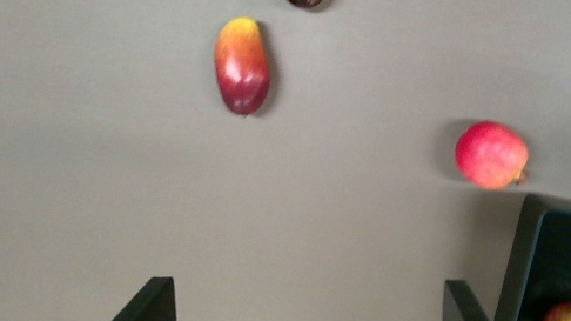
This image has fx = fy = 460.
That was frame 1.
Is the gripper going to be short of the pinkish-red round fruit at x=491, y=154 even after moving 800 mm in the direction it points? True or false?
false
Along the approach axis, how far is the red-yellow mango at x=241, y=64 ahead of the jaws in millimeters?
397 mm.
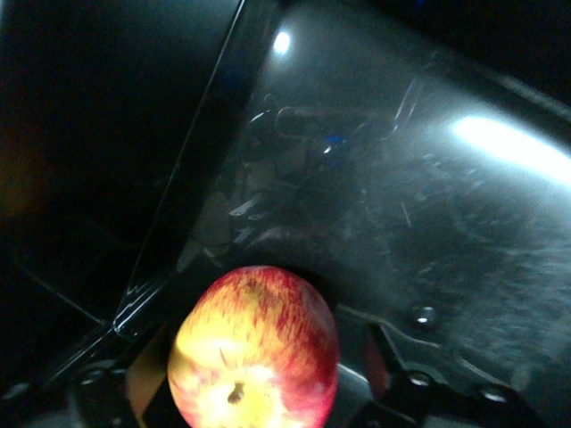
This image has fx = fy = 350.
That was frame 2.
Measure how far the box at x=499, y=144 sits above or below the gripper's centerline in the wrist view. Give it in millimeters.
Around 96 mm up, I think.
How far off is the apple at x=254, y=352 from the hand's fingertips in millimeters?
Close to 51 mm.
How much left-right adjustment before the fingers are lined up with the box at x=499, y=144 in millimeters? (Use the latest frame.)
About 104 mm to the right.
